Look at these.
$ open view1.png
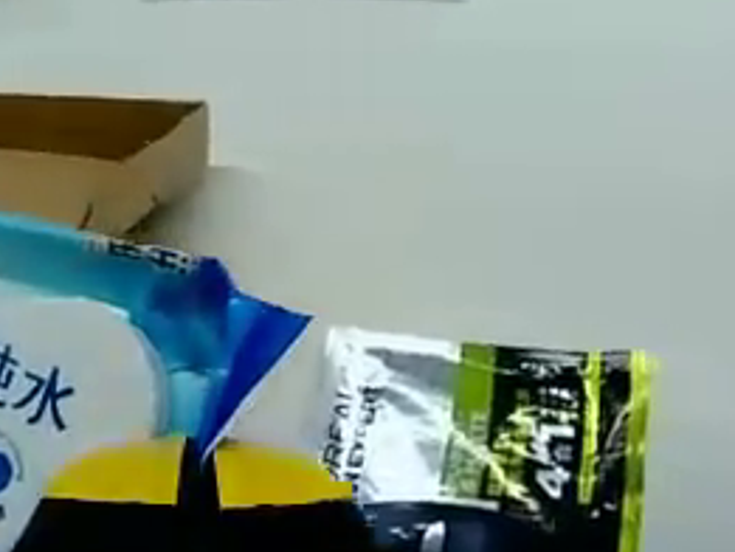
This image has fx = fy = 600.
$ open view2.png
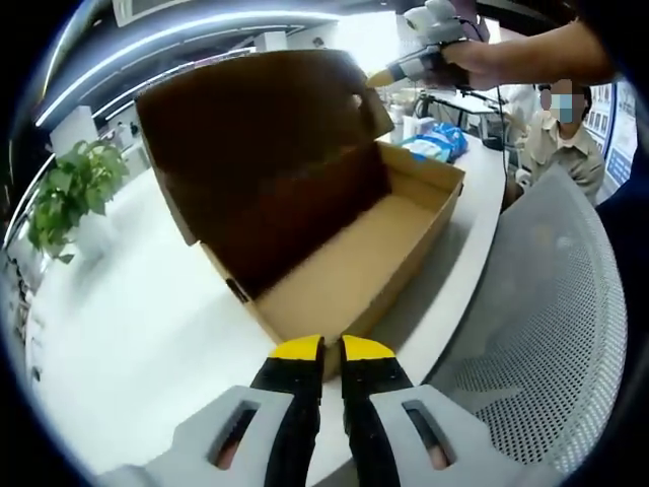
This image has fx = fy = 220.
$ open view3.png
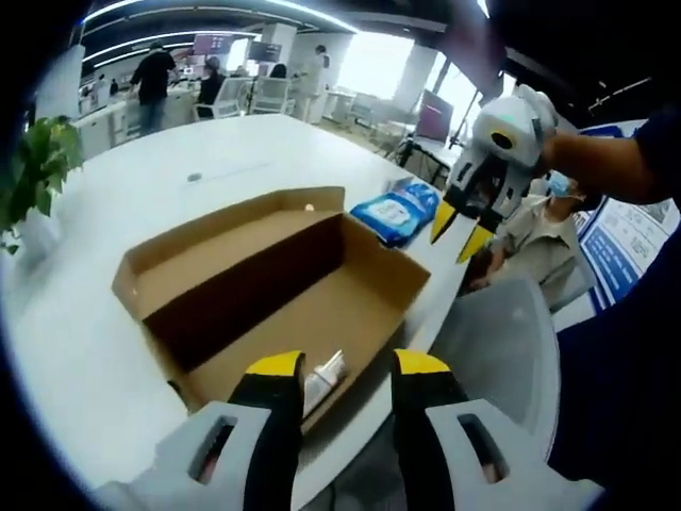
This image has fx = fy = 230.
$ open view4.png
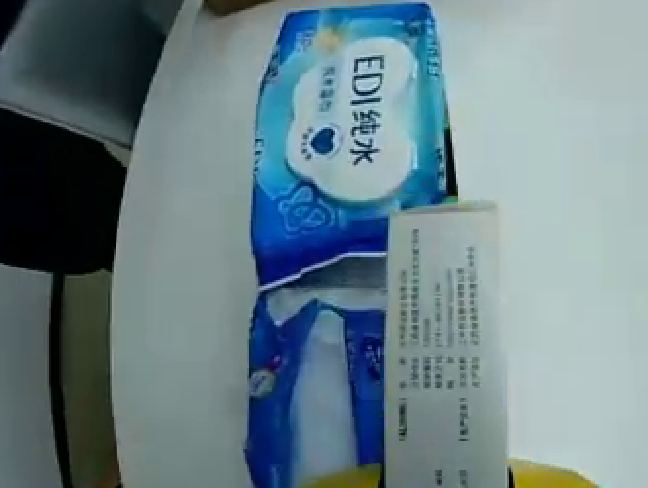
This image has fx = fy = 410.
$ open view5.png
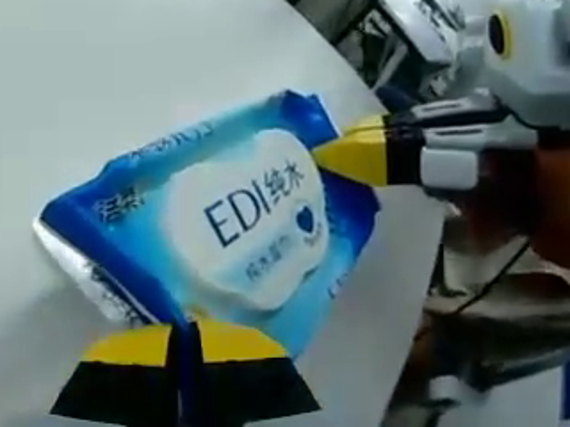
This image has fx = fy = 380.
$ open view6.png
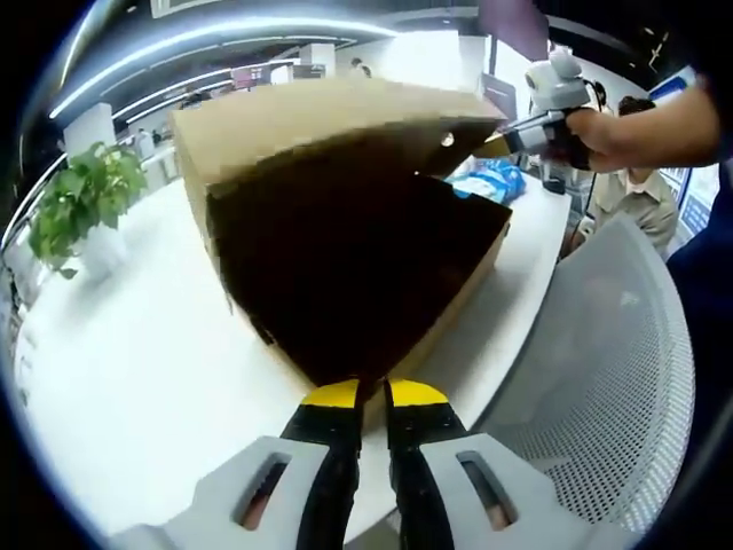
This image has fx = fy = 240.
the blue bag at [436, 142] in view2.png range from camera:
0.451 meters
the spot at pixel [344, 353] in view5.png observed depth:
0.270 meters
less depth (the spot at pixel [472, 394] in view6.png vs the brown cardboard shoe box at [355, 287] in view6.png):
The spot at pixel [472, 394] in view6.png
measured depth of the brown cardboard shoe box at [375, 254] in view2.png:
0.267 meters
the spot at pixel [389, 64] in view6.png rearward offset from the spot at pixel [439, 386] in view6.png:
3.331 meters
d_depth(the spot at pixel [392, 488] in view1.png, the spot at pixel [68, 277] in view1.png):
0.119 meters
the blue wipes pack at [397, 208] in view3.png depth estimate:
0.493 meters
